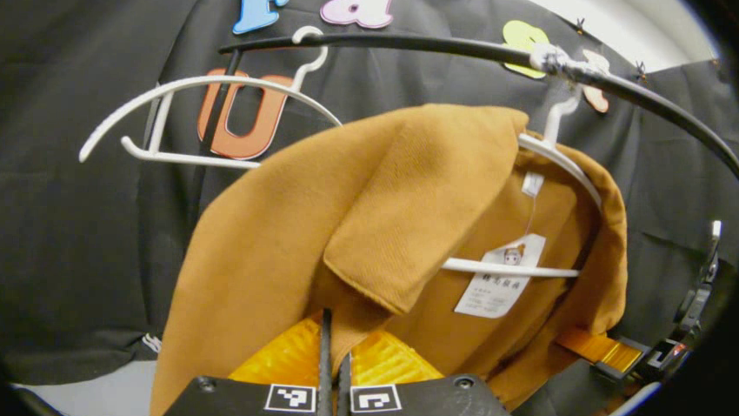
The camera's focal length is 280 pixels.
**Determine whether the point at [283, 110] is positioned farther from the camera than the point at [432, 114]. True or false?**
true

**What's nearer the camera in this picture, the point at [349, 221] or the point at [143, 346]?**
point at [349, 221]

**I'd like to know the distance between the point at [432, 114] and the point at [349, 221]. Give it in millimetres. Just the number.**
67

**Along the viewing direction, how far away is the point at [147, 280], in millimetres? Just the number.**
746

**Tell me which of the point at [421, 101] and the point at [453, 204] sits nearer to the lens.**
point at [453, 204]

